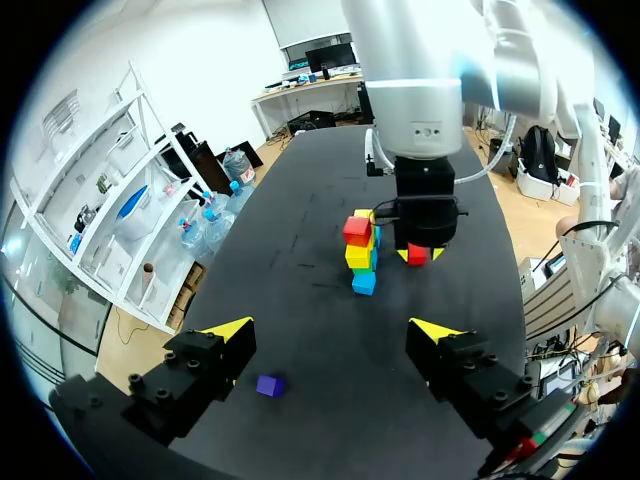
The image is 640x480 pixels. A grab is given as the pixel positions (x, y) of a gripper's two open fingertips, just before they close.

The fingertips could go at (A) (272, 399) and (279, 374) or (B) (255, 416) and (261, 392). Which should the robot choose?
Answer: A

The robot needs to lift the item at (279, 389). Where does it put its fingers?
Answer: [[273, 371], [273, 401]]

